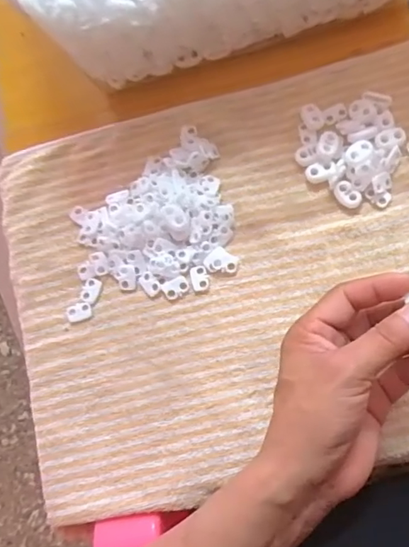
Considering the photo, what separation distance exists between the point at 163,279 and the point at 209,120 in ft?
0.425

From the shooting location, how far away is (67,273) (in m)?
0.398

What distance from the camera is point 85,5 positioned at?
34.3cm

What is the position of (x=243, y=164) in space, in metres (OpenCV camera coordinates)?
(0.032, -0.080, 0.390)

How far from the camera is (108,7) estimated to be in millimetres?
345

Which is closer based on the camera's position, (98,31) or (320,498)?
(320,498)

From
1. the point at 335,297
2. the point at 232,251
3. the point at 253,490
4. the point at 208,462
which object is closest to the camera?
the point at 253,490

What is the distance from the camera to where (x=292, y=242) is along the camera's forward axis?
365mm

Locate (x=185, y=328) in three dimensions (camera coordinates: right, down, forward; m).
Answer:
(-0.012, 0.041, 0.369)

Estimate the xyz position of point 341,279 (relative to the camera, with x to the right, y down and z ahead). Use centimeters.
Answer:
(9.9, 0.5, 35.2)

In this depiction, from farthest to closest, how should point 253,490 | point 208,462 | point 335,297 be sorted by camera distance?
point 208,462, point 335,297, point 253,490

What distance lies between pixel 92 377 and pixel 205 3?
0.262 m

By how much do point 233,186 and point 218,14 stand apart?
11.0 cm

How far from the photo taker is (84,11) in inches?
13.52

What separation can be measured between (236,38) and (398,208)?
0.556 ft

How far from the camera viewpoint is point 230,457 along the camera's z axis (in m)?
0.334

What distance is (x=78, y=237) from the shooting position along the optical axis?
404 millimetres

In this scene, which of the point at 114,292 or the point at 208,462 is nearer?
the point at 208,462

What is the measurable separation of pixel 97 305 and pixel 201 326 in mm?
79

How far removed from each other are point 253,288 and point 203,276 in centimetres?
3.8

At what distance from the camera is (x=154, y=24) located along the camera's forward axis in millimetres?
364

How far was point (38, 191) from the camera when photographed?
1.395 ft

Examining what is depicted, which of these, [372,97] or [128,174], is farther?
[128,174]
